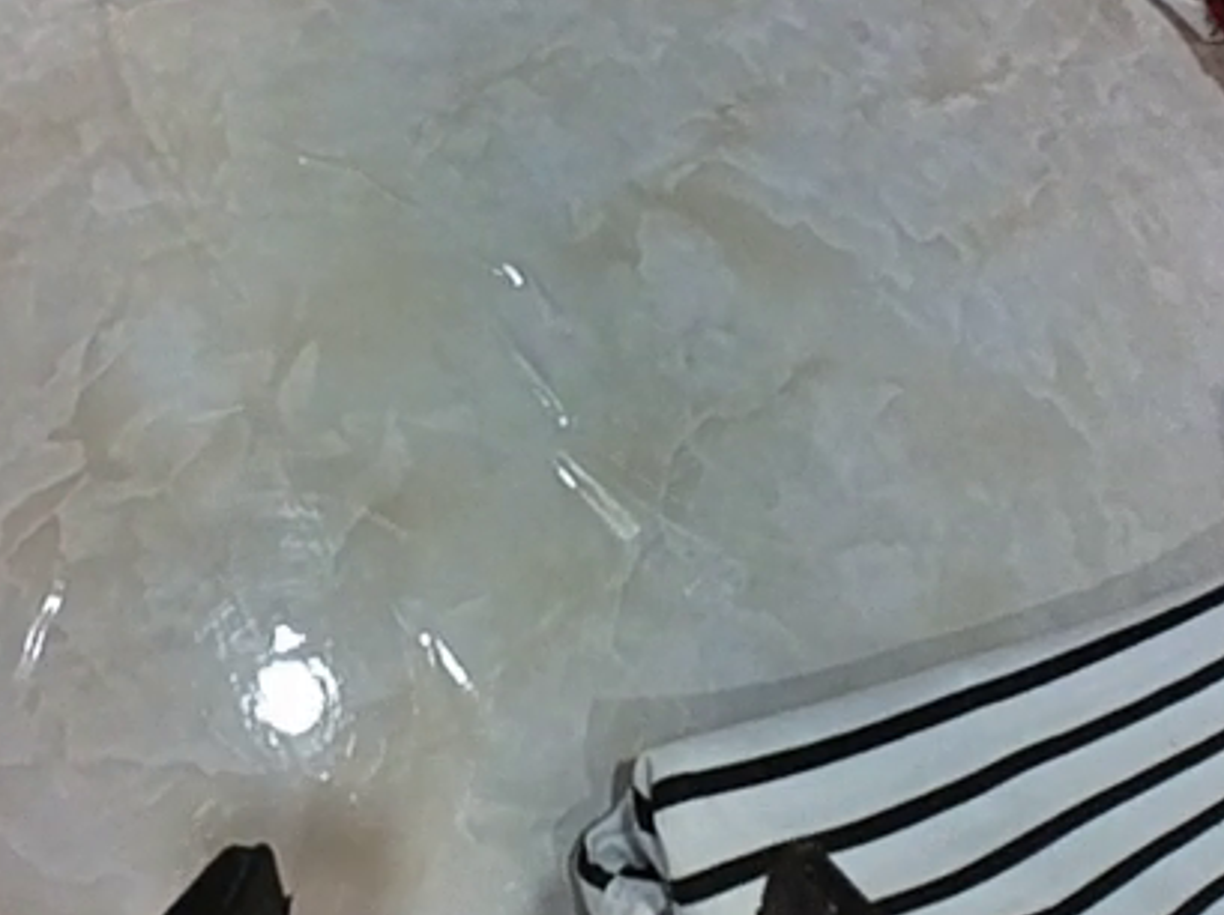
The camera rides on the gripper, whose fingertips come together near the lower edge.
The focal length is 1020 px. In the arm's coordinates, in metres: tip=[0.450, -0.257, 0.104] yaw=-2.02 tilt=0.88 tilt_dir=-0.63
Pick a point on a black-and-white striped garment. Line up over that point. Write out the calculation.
Black-and-white striped garment: at (1114, 823)
Where the gripper would land: (408, 856)
Offset right in the image ≈ 0.160 m
Offset up in the image ≈ -0.004 m
Image right, in the arm's axes = (cos(yaw), sin(yaw)) = (cos(-2.02), sin(-2.02)) = (-0.434, -0.901)
Image up, in the arm's axes = (-sin(yaw), cos(yaw)) = (0.901, -0.434)
Move = offset right × image right + offset up × image up = 0.160 × (-0.434, -0.901) + (-0.004) × (0.901, -0.434) = (-0.073, -0.142) m
New position = tip + move = (0.450, -0.257) + (-0.073, -0.142) = (0.377, -0.399) m
Length of the move = √((-0.073)² + (-0.142)²) = 0.160 m
Lined up before moving (within 0.02 m)? 0.160 ≥ 0.02, so no
